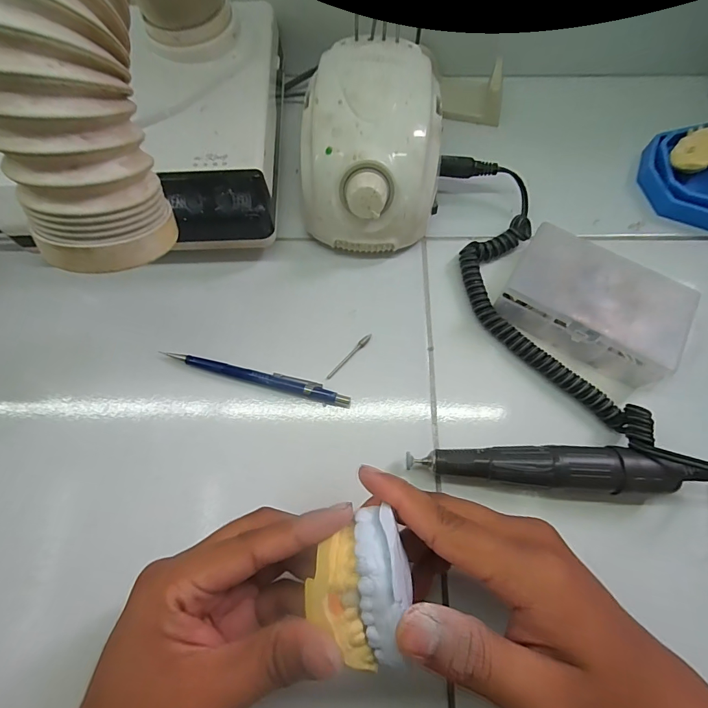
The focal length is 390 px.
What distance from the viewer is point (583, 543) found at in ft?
0.826

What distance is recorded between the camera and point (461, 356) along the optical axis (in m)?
0.287

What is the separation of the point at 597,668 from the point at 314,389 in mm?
197

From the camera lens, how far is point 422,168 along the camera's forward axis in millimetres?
274

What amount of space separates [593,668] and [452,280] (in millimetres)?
239

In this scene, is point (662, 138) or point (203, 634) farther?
point (662, 138)

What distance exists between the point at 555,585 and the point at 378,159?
0.255 m

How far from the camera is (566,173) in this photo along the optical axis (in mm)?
365

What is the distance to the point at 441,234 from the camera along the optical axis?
0.328 meters

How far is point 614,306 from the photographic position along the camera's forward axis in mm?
258

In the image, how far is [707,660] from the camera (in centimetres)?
22.2

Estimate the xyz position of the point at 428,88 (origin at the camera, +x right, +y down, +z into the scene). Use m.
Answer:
(0.052, -0.187, 0.277)

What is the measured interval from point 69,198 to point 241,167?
12.6 centimetres

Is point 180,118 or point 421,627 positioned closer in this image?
point 421,627

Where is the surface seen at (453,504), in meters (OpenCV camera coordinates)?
(0.049, 0.075, 0.194)

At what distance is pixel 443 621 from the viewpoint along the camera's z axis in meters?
0.151

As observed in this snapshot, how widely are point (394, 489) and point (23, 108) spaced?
208mm

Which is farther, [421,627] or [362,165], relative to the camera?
[362,165]

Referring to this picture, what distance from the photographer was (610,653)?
15.2cm

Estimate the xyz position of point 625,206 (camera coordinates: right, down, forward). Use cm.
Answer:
(23.1, -12.5, 33.3)

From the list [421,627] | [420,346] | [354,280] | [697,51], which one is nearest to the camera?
[421,627]

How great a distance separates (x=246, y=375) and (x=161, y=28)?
0.247m

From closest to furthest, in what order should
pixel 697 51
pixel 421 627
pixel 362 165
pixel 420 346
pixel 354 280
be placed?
pixel 421 627 < pixel 362 165 < pixel 420 346 < pixel 354 280 < pixel 697 51
